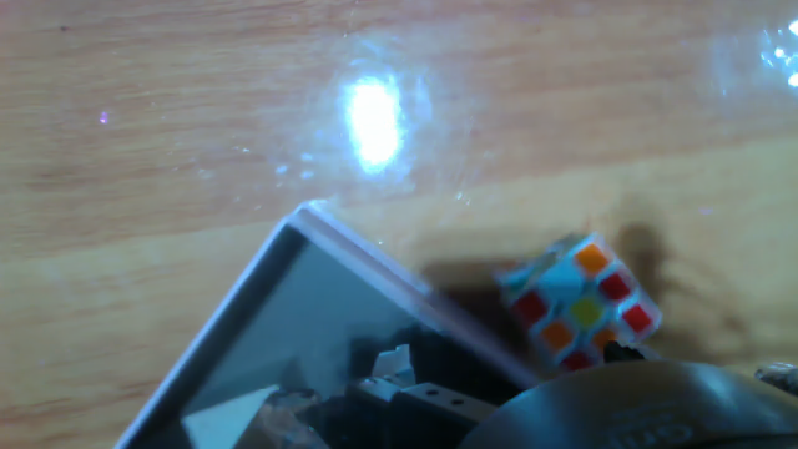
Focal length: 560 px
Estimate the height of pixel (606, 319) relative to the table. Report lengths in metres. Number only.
0.057
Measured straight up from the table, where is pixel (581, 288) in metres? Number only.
0.056
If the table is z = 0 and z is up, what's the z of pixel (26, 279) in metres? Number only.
0.000
